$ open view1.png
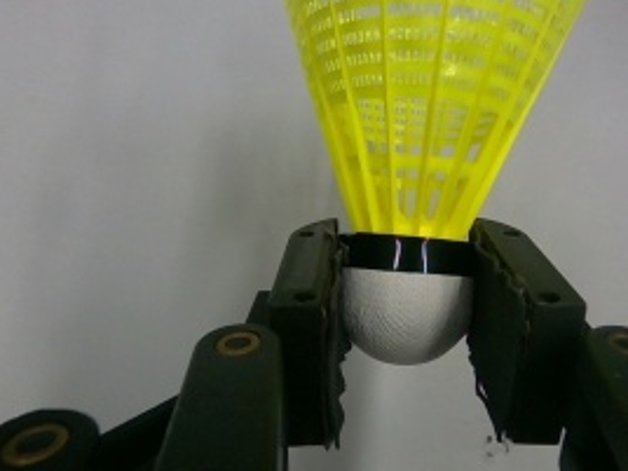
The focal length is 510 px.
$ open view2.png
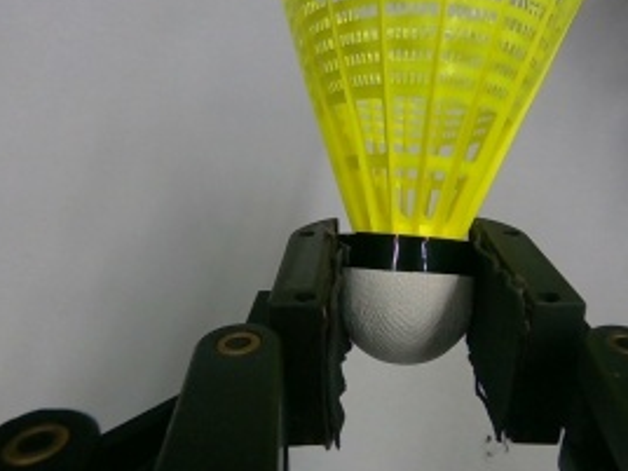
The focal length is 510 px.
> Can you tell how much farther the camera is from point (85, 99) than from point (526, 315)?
18.9 cm
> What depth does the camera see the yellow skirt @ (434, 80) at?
7.0 cm
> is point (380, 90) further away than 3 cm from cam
yes
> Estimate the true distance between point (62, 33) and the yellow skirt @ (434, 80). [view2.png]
25.4 cm
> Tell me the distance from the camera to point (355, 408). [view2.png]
21.0 cm
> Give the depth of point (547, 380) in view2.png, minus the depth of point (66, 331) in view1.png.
-9.1 cm
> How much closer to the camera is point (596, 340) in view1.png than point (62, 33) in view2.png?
20.2 cm
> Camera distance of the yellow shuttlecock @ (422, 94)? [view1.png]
7.1 cm
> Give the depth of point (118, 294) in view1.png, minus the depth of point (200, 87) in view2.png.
-9.8 cm
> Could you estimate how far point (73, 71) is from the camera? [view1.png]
18.1 cm
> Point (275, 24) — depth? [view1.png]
18.4 cm
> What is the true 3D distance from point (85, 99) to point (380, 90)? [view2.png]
22.2 cm
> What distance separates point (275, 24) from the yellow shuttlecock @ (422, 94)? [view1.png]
12.9 cm
